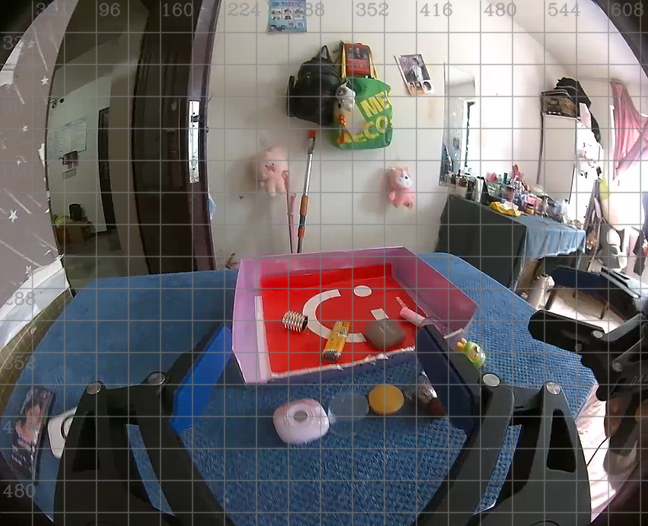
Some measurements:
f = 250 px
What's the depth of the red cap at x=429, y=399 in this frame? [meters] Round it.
0.22m
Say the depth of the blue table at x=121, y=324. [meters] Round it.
0.31m
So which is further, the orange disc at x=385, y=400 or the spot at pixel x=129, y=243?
the spot at pixel x=129, y=243
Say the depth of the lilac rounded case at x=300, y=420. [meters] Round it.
0.20m
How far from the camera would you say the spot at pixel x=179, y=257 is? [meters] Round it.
0.78m
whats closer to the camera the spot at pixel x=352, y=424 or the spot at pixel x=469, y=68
the spot at pixel x=352, y=424
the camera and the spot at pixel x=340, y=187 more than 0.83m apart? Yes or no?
yes
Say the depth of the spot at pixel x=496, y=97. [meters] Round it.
1.27m
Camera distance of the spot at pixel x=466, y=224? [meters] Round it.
1.34m
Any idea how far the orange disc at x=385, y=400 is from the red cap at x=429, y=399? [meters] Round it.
0.05m
